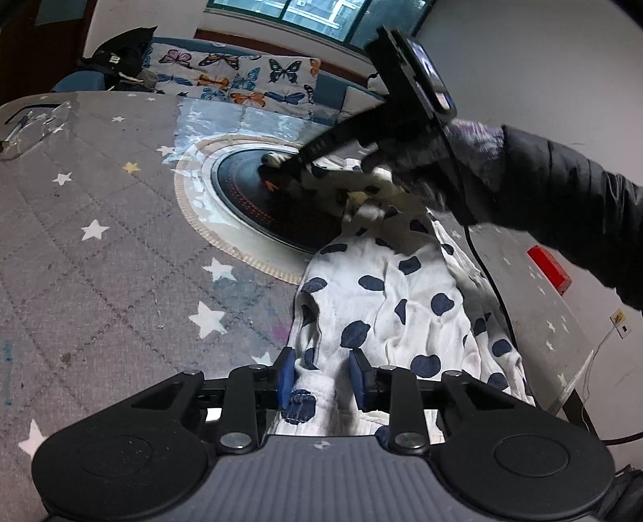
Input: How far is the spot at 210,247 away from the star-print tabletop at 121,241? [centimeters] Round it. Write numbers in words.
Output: Seven centimetres.
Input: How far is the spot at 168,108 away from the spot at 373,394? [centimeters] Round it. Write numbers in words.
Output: Fifty-three centimetres.
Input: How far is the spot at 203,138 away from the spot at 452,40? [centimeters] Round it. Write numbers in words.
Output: Two hundred eighty-nine centimetres.
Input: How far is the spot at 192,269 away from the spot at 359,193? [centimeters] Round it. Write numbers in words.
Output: Eighteen centimetres.
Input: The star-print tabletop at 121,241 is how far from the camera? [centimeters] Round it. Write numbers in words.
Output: Eighteen centimetres.
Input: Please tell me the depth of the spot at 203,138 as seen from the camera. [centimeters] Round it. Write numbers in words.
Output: Thirty-five centimetres.
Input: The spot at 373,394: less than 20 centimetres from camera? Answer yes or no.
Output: Yes.
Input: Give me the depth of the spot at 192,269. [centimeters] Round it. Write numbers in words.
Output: Twenty centimetres.
